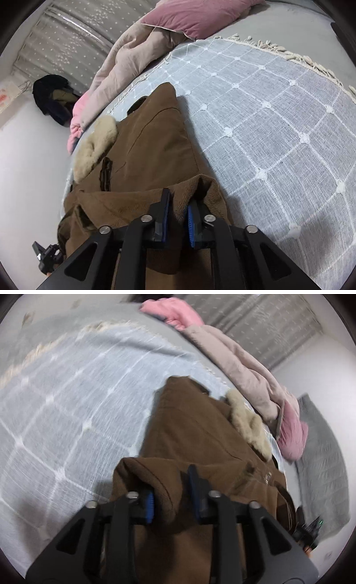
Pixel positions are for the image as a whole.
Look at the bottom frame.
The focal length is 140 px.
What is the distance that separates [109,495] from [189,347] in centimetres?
65.0

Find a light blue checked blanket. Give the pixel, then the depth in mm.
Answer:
(66, 401), 135 mm

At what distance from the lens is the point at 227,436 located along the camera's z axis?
0.825 ft

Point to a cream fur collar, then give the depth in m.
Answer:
[247,423], 0.336 m

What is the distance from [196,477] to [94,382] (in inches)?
7.71

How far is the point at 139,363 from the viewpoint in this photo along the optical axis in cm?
25.9

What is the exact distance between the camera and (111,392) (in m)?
0.187

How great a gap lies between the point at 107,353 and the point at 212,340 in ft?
2.169

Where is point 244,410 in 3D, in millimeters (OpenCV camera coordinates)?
(202, -72, 347)

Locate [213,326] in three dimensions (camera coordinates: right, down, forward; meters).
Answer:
(0.618, -1.666, 1.538)

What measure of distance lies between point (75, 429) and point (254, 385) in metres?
0.850

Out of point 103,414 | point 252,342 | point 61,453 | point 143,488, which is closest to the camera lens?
point 143,488

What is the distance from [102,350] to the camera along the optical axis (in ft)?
0.685

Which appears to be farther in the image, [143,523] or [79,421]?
[79,421]

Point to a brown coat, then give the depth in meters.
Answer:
(196, 427), 0.204 meters

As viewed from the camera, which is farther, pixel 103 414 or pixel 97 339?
pixel 97 339

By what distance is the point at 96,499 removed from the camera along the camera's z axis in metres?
0.113

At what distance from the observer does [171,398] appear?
0.211 metres

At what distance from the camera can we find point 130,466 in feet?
0.310

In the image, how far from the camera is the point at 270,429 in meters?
0.802

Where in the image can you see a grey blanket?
[322,461]
